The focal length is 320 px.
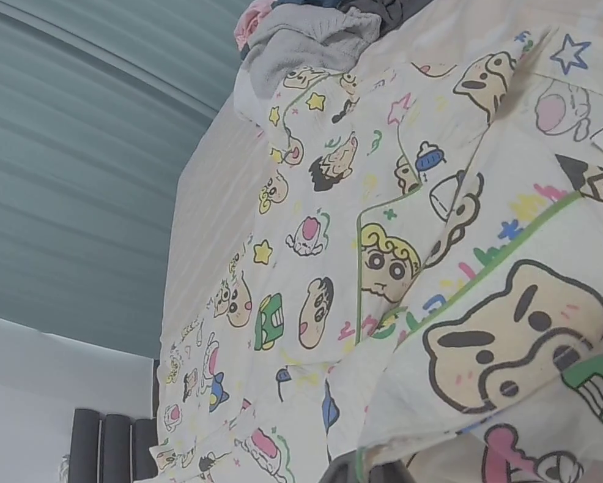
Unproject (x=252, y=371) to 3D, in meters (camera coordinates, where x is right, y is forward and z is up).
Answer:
(-0.044, 0.252, -0.107)

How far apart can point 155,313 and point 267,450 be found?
6.682 ft

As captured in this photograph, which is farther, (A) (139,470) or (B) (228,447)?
(A) (139,470)

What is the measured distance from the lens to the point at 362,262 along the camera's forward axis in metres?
0.17

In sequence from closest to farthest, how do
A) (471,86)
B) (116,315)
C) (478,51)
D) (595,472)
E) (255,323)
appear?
1. (595,472)
2. (471,86)
3. (478,51)
4. (255,323)
5. (116,315)

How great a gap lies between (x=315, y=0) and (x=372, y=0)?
0.08 m

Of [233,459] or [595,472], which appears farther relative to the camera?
[233,459]

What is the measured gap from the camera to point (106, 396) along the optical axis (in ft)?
5.37

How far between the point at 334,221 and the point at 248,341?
0.436ft

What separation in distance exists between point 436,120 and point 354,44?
266 millimetres

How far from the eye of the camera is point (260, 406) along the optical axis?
8.32 inches

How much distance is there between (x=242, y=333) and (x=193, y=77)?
4.662 feet

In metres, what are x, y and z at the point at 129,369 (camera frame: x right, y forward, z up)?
(-1.159, 1.878, -0.791)

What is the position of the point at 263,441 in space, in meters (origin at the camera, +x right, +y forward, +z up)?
(-0.030, 0.195, -0.136)

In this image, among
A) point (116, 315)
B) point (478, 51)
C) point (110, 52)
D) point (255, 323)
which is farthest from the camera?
point (116, 315)

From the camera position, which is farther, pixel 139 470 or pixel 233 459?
pixel 139 470

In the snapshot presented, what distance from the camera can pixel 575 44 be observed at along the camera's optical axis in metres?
0.12

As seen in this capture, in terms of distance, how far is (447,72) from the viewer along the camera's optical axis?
0.20 m

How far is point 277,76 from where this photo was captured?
1.337ft

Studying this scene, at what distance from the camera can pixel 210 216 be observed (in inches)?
24.49

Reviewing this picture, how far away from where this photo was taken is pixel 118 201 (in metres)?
1.58

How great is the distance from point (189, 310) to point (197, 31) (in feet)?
4.30

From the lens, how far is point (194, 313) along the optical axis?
46.9cm
